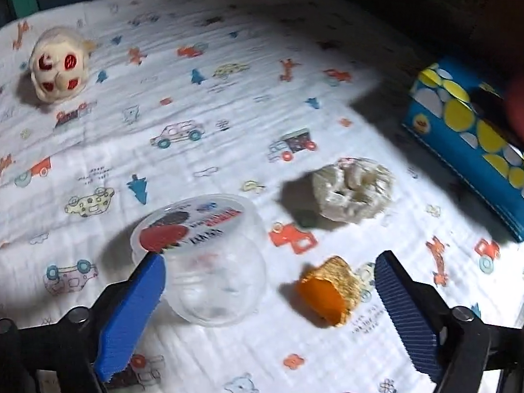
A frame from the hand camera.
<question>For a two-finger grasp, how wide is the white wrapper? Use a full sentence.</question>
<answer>The real width of the white wrapper is roughly 0.062 m.</answer>
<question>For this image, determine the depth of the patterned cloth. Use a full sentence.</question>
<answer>In camera coordinates, the patterned cloth has a depth of 0.358 m.</answer>
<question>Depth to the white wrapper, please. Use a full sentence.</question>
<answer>The white wrapper is at a depth of 0.231 m.</answer>
